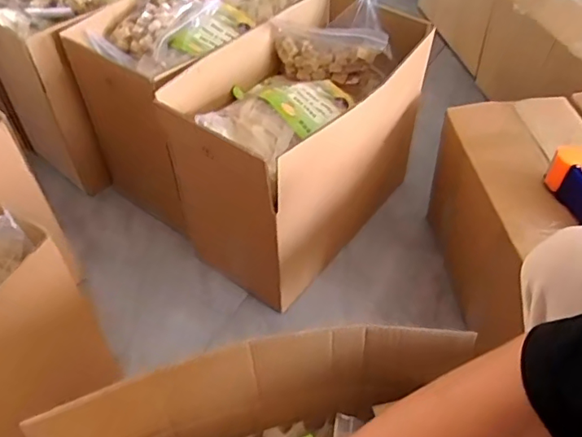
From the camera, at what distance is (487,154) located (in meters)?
0.777

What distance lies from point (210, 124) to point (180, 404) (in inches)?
13.74

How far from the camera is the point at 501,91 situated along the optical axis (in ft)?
3.591

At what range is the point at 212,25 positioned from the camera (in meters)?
0.940

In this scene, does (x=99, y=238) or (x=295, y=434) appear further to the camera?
(x=99, y=238)

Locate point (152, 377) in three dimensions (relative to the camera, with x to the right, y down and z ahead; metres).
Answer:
(-0.121, 0.139, 0.494)

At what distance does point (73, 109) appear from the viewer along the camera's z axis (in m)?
0.971

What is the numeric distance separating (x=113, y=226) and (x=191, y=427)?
2.060 feet

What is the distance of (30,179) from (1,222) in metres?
0.194

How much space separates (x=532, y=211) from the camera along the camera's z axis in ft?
2.338

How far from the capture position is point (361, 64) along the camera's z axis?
86.4 cm

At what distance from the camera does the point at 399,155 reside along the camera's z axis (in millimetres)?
1000

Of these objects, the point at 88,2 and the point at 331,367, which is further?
the point at 88,2

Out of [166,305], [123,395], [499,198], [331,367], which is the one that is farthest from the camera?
[166,305]

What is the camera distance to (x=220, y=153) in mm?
711

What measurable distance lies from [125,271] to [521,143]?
30.18 inches

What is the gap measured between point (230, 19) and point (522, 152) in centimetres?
54.2

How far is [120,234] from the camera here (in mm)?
1097

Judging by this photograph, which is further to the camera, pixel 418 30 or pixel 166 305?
pixel 166 305

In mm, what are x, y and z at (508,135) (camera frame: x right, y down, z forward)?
(331, -126, 809)

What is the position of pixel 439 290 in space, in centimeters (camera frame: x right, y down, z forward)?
(26.8, 13.0, 97.9)

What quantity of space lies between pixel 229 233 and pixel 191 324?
0.355 metres

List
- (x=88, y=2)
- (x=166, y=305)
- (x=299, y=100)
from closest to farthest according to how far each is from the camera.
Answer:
1. (x=299, y=100)
2. (x=88, y=2)
3. (x=166, y=305)
